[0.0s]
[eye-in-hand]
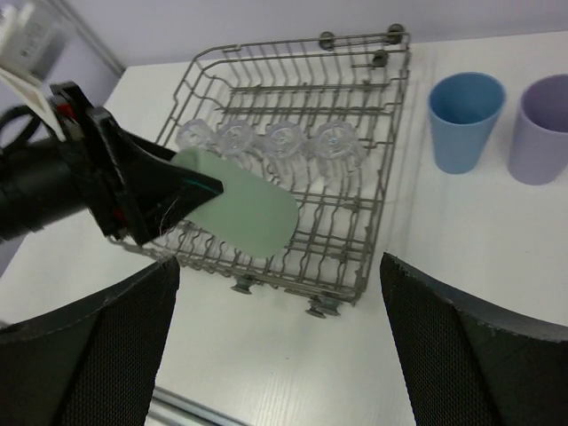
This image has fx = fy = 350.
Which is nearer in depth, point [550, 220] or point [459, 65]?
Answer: point [550, 220]
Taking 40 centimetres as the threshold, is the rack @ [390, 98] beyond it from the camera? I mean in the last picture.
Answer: yes
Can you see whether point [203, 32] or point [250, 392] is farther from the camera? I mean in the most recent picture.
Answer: point [203, 32]
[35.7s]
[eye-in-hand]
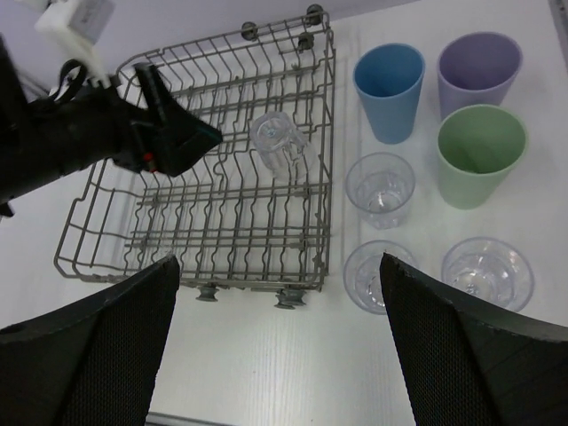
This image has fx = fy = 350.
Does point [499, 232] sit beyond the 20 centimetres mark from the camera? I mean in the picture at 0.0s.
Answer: yes
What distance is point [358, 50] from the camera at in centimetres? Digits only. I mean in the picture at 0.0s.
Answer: 67.1
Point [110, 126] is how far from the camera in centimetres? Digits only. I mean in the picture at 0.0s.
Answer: 20.7
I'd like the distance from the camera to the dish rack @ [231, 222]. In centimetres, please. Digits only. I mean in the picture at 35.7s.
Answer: 57.4
